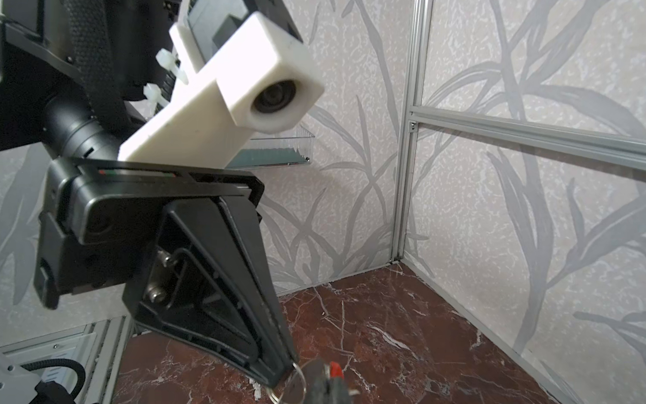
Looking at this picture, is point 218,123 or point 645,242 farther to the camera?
point 645,242

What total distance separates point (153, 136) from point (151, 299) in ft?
0.222

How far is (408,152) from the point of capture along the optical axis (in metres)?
0.791

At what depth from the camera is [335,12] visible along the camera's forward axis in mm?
634

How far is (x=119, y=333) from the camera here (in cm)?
61.9

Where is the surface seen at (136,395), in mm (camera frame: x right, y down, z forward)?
(-327, 317, 489)

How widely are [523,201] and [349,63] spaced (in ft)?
1.469

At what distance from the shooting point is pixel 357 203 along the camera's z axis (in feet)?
2.664

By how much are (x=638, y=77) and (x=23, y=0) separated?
601mm

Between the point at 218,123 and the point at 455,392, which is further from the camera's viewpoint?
the point at 455,392

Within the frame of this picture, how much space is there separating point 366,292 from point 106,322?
60.7 cm

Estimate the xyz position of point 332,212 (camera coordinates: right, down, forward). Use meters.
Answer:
(0.024, 0.028, 0.790)

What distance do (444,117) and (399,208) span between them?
0.907ft

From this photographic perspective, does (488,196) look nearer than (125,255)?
No

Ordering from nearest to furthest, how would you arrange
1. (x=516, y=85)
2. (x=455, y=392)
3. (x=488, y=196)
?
(x=455, y=392)
(x=516, y=85)
(x=488, y=196)

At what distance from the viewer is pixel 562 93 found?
463mm

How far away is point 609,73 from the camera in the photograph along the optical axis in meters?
0.410

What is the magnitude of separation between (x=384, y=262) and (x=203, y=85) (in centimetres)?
87.5

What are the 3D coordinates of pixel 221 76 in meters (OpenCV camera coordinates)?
(-0.036, -0.041, 0.105)

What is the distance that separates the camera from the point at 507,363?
0.532 metres

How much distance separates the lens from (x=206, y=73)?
108 mm

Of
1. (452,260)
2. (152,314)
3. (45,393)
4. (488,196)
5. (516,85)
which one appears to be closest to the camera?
(152,314)

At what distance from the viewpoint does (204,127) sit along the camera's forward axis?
128 mm
